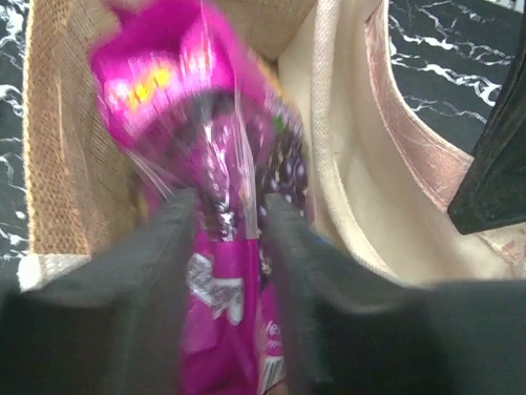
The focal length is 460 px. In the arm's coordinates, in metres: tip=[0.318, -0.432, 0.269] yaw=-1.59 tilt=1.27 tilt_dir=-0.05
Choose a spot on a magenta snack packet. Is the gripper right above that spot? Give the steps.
Magenta snack packet: at (202, 124)
Spot straight below the gripper: (228, 201)
Offset right in the image ≈ -0.009 m
Offset up in the image ≈ 0.020 m
Image right, in the arm's axes = (cos(yaw), sin(yaw)) = (cos(-1.59), sin(-1.59)) = (-0.019, -1.000)
Image up, in the arm's axes = (-sin(yaw), cos(yaw)) = (1.000, -0.019)
Move = offset right × image right + offset up × image up = -0.009 × (-0.019, -1.000) + 0.020 × (1.000, -0.019) = (0.020, 0.009) m
Goal = tip + move = (0.318, -0.432) + (0.020, 0.009) = (0.338, -0.423) m
Distance to move = √(0.020² + 0.009²) = 0.022 m
Lined up (within 0.02 m)? 0.022 ≥ 0.02, so no
